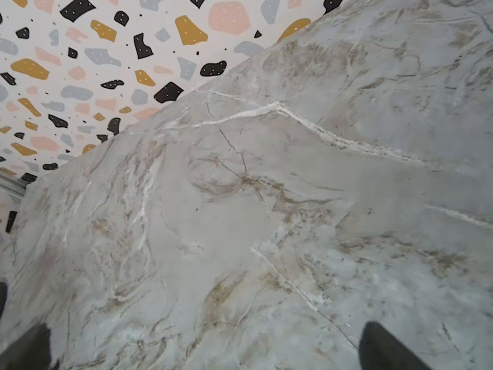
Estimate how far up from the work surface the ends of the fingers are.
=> 19.9 centimetres
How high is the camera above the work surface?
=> 28.3 centimetres
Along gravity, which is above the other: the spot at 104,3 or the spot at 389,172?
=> The spot at 104,3
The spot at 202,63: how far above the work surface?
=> 1.7 centimetres
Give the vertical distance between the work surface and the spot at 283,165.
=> 0.0 centimetres
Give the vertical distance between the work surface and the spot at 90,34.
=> 15.9 centimetres
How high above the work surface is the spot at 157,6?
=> 12.9 centimetres
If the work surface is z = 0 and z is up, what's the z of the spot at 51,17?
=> 21.1 centimetres
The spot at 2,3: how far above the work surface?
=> 26.6 centimetres
